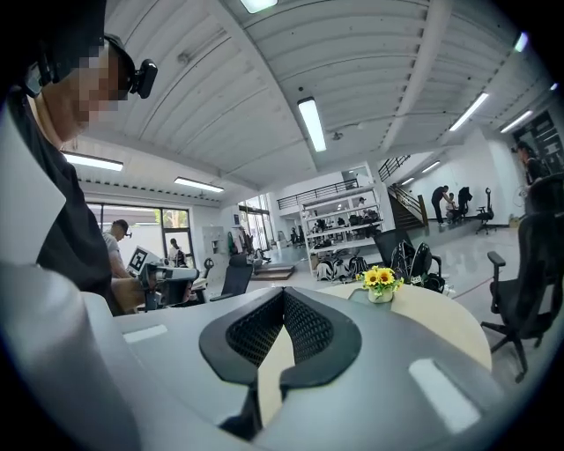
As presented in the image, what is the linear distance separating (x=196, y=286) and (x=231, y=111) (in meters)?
2.401

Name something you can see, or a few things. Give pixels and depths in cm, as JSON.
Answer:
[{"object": "pot", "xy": [380, 297], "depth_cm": 51.2}]

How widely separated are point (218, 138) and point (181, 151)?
729 millimetres

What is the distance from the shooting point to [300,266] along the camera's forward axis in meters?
4.020

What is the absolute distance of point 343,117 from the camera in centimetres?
181.1

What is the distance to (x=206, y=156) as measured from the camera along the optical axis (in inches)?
87.09

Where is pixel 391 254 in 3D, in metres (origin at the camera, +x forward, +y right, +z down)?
(1.195, 1.182, 0.347)

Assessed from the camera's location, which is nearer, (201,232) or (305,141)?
(305,141)

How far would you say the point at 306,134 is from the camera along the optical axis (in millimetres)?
2044

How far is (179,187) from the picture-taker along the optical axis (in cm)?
302.9

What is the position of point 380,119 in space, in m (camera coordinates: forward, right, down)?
(1.772, 1.805, -1.913)

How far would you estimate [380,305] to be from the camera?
50.1 cm

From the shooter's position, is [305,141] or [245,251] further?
[245,251]

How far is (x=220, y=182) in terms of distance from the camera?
11.335 ft

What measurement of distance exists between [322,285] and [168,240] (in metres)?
4.341

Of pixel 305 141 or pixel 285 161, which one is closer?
pixel 305 141

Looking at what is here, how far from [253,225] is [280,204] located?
1458mm

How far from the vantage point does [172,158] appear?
5.737 feet
